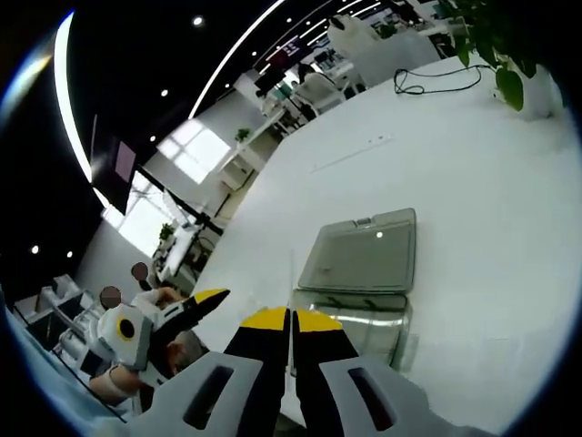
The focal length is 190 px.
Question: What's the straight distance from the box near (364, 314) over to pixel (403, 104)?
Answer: That's roughly 23.5 in.

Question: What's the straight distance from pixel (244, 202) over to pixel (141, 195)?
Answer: That's roughly 174.4 in.

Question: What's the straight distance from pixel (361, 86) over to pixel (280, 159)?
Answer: That's roughly 70.7 in.

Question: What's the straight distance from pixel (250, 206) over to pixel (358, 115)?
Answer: That's roughly 22.7 in.

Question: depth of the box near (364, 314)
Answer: It's roughly 8.3 in from the lens.

